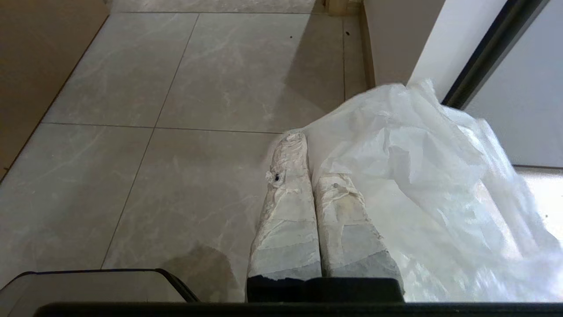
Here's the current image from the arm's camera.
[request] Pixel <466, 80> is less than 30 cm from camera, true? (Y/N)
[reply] N
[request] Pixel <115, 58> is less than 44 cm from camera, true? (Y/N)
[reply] N
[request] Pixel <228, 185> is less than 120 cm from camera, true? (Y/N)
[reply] Y
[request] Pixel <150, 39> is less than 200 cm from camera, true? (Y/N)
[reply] Y
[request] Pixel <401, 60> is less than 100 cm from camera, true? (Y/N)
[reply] Y
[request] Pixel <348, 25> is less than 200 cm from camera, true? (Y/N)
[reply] Y
